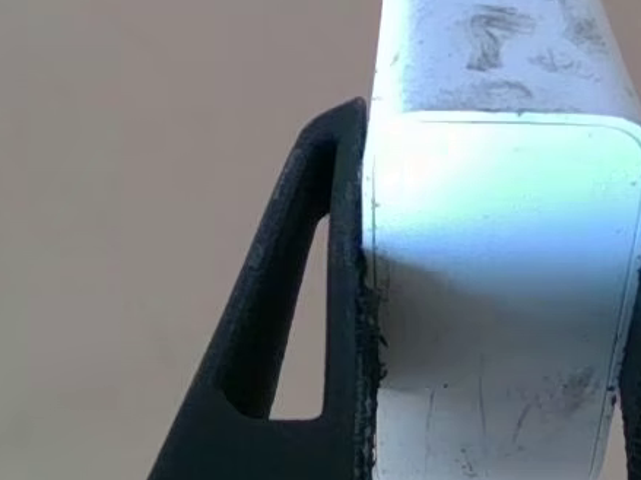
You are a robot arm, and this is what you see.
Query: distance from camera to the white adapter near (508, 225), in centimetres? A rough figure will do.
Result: Close to 10cm.
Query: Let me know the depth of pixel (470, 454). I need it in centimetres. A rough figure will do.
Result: Roughly 12cm.
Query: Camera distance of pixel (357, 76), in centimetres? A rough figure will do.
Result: 31cm.
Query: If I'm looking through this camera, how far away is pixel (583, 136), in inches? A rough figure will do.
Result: Its depth is about 4in.
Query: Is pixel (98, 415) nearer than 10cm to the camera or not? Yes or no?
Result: No
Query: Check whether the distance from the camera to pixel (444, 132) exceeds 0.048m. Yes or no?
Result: Yes
